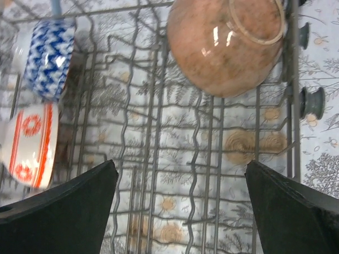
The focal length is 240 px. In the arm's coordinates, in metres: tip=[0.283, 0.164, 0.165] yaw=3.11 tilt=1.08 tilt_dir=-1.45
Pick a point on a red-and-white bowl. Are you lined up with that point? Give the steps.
Red-and-white bowl: at (29, 144)
Spot straight below the gripper: (215, 173)
Gap right in the image ≈ -0.191 m
Gap up in the image ≈ 0.030 m
Image right, in the arm's axes = (cos(yaw), sin(yaw)) = (cos(3.11), sin(3.11)) = (-1.000, 0.032)
Image up, in the arm's axes = (-sin(yaw), cos(yaw)) = (-0.032, -1.000)
Move = gap right * image right + gap up * image up = -0.191 * (-1.000, 0.032) + 0.030 * (-0.032, -1.000) = (0.190, -0.036) m
Goal = tip + move = (0.283, 0.164) + (0.190, -0.036) = (0.473, 0.128) m
Distance to move = sqrt(0.190^2 + (-0.036)^2) = 0.193 m
Lined up (within 0.02 m)? 0.193 >= 0.02, so no
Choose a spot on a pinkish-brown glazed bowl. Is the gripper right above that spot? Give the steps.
Pinkish-brown glazed bowl: at (224, 42)
Spot straight below the gripper: (215, 173)
Gap right in the image ≈ 0.025 m
Gap up in the image ≈ 0.112 m
Image right, in the arm's axes = (cos(yaw), sin(yaw)) = (cos(3.11), sin(3.11)) = (-1.000, 0.032)
Image up, in the arm's axes = (-sin(yaw), cos(yaw)) = (-0.032, -1.000)
Move = gap right * image right + gap up * image up = 0.025 * (-1.000, 0.032) + 0.112 * (-0.032, -1.000) = (-0.029, -0.111) m
Goal = tip + move = (0.283, 0.164) + (-0.029, -0.111) = (0.254, 0.053) m
Distance to move = sqrt((-0.029)^2 + (-0.111)^2) = 0.115 m
Lined up (within 0.02 m)? 0.115 >= 0.02, so no
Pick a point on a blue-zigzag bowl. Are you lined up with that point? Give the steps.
Blue-zigzag bowl: at (49, 56)
Spot straight below the gripper: (215, 173)
Gap right in the image ≈ -0.178 m
Gap up in the image ≈ 0.135 m
Image right, in the arm's axes = (cos(yaw), sin(yaw)) = (cos(3.11), sin(3.11)) = (-1.000, 0.032)
Image up, in the arm's axes = (-sin(yaw), cos(yaw)) = (-0.032, -1.000)
Move = gap right * image right + gap up * image up = -0.178 * (-1.000, 0.032) + 0.135 * (-0.032, -1.000) = (0.174, -0.141) m
Goal = tip + move = (0.283, 0.164) + (0.174, -0.141) = (0.457, 0.023) m
Distance to move = sqrt(0.174^2 + (-0.141)^2) = 0.224 m
Lined up (within 0.02 m)? 0.224 >= 0.02, so no
